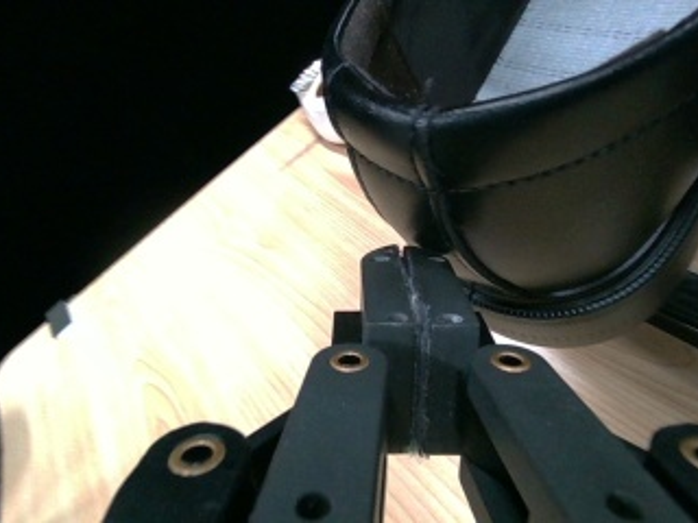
What's the camera depth reading for the black shoe near (559, 208)?
8.0 centimeters.
which one closer to camera, the spot at (470, 221) or the spot at (3, 157)?
The spot at (470, 221).
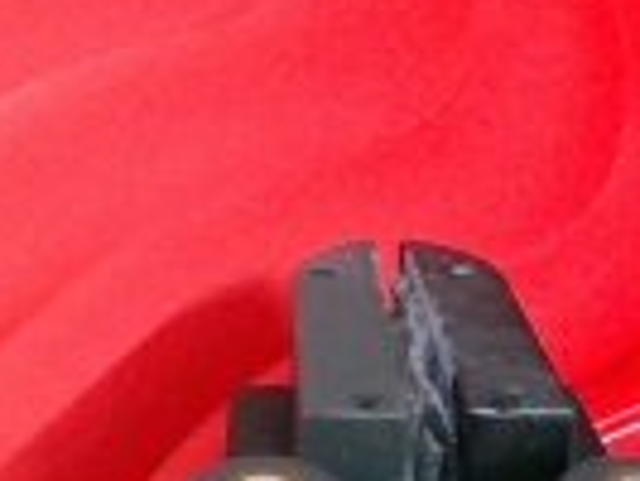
What's the camera depth reading for the spot at (488, 194)?
14.5 centimeters.
which one closer to camera, the spot at (315, 141) or the spot at (599, 127)?
The spot at (315, 141).
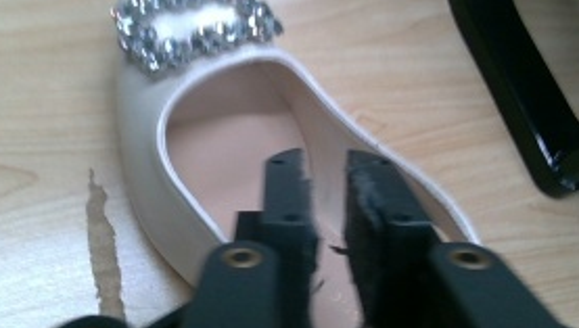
What's the camera depth reading for the rhinestone buckle near (193, 19)?
16.5 centimeters.
which one closer to camera, the spot at (343, 13) or the spot at (111, 222)?
The spot at (111, 222).
